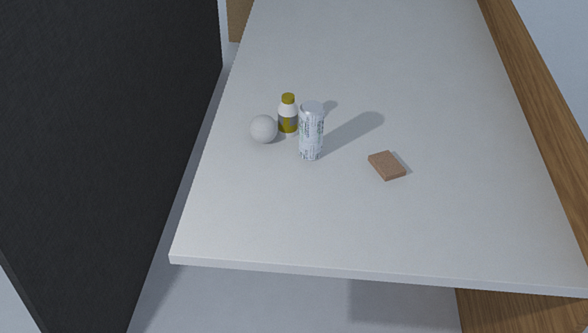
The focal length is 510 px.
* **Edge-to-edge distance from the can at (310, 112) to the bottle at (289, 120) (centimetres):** 4.5
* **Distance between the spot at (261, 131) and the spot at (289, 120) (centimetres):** 7.3
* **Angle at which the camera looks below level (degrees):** 42
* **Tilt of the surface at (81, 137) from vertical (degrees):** 0
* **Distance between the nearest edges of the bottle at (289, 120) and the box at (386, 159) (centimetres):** 18.3
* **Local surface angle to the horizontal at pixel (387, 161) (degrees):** 0
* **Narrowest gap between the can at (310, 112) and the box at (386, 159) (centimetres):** 10.5
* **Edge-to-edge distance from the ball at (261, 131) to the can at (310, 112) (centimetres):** 5.9
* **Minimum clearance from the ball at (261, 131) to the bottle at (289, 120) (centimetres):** 0.8
